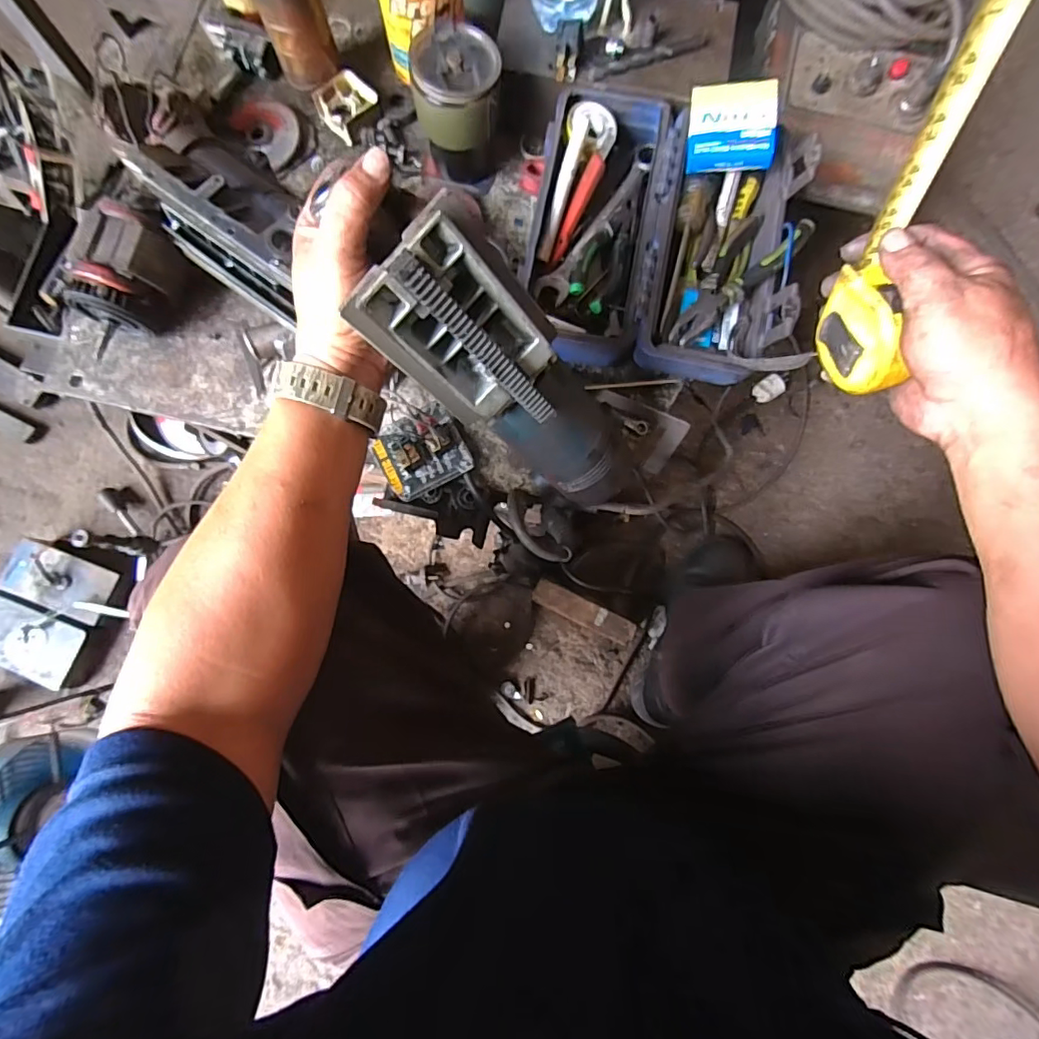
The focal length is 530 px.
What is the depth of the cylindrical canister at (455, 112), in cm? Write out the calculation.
Opposite edges: (455, 21), (455, 182)
Real span ≈ 16.8 cm
Span in the image = 182 - 21 = 161 px
Depth = focal length * real span / span in the image = 530 * 16.8 / 161 = 55.3 cm
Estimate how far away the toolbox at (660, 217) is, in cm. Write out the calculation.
Opposite edges: (670, 102), (670, 376)
Real span ≈ 27.8 cm
Span in the image = 376 - 102 = 274 px
Depth = focal length * real span / span in the image = 530 * 27.8 / 274 = 53.8 cm
